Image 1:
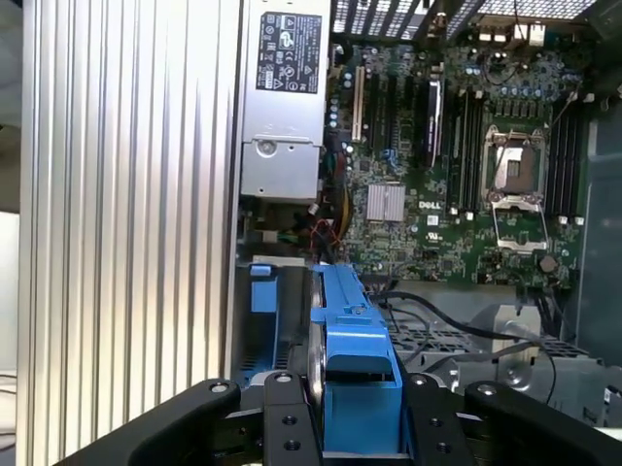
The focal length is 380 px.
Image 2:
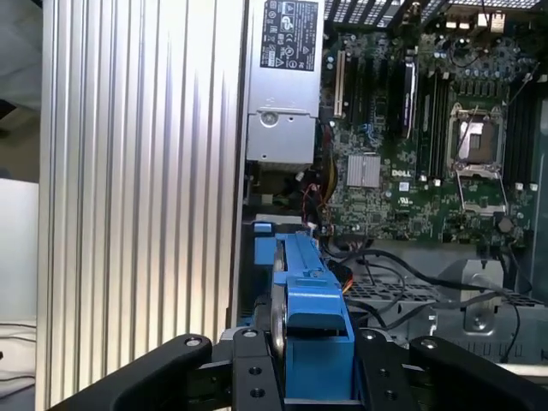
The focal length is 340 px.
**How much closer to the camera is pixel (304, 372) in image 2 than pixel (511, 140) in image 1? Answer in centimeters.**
36.5 cm

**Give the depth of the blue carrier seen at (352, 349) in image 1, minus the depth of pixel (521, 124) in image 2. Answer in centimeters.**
-36.4 cm

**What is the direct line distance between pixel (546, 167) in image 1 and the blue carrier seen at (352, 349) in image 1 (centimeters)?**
47.2 cm

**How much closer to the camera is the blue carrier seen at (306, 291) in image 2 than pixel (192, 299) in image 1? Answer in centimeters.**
38.0 cm

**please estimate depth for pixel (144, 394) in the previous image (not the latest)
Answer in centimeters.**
48.6 cm

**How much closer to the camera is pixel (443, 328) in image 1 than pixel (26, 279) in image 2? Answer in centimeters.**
7.5 cm

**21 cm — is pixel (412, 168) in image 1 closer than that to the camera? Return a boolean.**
false

